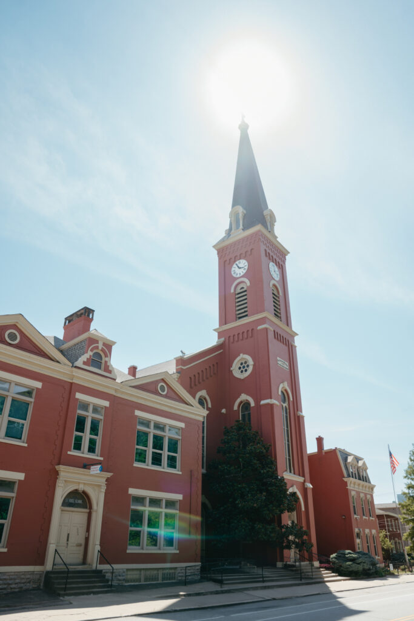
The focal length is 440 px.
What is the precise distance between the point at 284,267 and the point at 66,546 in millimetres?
25887

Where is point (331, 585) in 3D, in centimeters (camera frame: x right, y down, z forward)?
(597, 1313, 2103)

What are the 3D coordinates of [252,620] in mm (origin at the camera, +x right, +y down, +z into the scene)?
(1043, 7102, 10102)

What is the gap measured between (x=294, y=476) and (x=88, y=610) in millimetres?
17960

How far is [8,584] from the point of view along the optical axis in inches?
527

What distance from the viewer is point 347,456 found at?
40344mm

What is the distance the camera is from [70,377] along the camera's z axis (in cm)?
1728

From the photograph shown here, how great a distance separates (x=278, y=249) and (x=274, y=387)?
12596 mm

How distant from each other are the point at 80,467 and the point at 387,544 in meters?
43.2

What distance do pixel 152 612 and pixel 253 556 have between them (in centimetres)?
1471

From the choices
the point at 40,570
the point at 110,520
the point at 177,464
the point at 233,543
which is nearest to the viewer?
the point at 40,570

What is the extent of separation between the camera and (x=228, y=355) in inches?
1204

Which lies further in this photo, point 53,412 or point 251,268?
point 251,268

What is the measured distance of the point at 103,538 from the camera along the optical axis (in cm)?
1647

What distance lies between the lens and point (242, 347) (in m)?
30.2

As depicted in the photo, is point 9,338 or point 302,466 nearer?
point 9,338

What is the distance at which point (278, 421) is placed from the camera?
26.8 metres

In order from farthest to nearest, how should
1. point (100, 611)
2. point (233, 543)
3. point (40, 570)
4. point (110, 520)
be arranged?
point (233, 543)
point (110, 520)
point (40, 570)
point (100, 611)

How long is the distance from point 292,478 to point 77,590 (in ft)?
51.5

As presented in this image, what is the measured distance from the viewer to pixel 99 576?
15.3 metres

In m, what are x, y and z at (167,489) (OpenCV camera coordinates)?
(-1.75, 7.96, 19.56)

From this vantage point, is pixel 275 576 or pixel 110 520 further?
pixel 275 576

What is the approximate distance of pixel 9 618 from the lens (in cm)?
989
